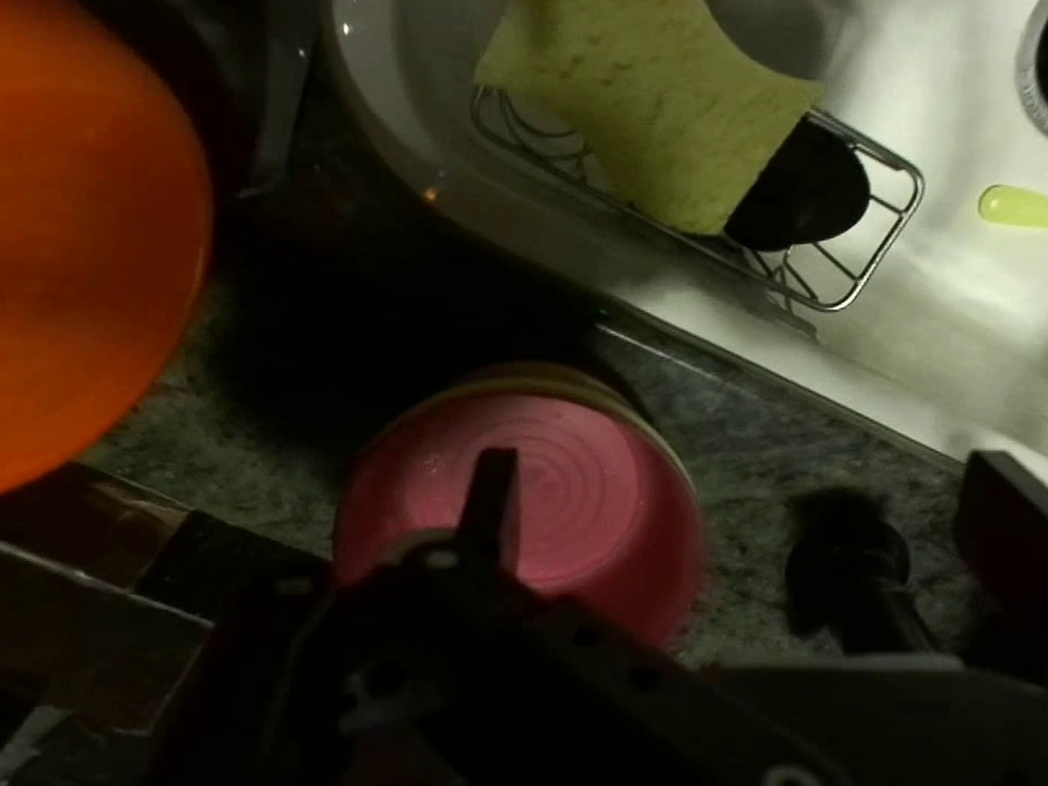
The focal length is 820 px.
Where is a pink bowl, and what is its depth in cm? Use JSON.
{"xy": [613, 530], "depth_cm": 31.1}
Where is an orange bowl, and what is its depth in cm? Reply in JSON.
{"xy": [38, 204], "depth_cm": 14.9}
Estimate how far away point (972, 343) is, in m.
0.505
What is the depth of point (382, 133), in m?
0.284
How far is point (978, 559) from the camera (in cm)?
15.2
